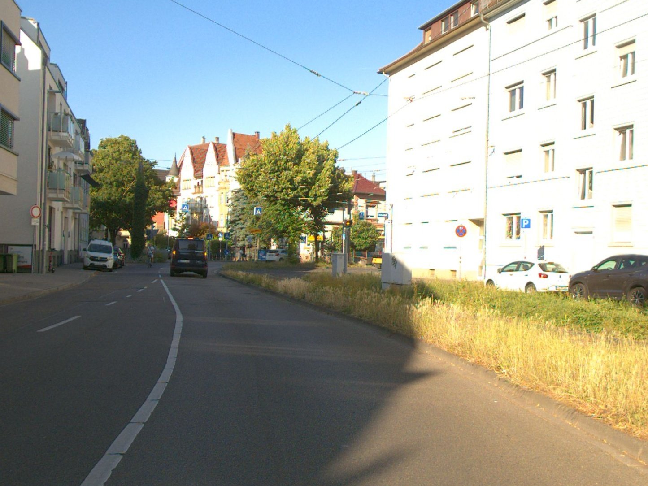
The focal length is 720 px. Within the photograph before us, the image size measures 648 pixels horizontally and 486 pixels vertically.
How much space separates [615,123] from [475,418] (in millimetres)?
25182

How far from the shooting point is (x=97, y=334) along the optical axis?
13.3 m

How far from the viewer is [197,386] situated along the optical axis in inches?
324

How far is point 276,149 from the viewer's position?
6319 centimetres

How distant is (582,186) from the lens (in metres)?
31.2

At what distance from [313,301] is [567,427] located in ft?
45.6

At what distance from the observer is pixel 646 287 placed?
21292 millimetres

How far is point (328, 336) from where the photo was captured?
13.0 m

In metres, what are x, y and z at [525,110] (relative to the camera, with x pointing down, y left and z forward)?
(-6.01, -9.61, 34.50)

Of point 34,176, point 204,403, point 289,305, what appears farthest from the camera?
point 34,176

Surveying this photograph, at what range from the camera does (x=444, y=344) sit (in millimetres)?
10577

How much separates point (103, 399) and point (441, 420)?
3465mm

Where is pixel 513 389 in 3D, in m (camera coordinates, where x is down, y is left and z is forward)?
(1.52, -2.07, 7.88)

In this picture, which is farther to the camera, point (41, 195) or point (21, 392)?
point (41, 195)

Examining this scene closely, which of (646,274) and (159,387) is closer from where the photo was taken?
(159,387)

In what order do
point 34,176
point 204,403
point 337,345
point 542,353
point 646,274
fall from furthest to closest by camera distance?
1. point 34,176
2. point 646,274
3. point 337,345
4. point 542,353
5. point 204,403

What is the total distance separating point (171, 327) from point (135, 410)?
752cm

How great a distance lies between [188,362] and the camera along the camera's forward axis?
9900 mm

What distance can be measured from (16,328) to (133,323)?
226cm

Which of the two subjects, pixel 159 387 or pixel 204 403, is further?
pixel 159 387

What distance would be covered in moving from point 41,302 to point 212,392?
50.6ft

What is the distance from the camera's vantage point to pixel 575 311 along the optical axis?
1584 cm

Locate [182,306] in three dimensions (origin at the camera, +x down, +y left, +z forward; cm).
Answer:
(166, 388, 1985)
